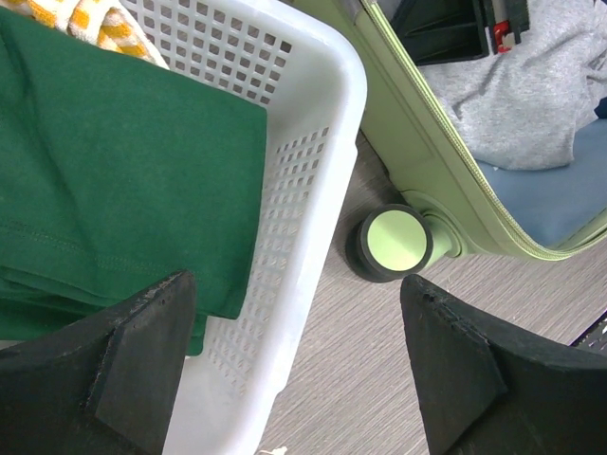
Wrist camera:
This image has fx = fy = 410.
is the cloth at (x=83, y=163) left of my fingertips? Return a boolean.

true

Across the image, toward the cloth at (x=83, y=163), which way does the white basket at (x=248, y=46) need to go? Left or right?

left

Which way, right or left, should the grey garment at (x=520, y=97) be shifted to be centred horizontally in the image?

left

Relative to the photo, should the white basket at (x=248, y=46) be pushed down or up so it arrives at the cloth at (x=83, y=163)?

down

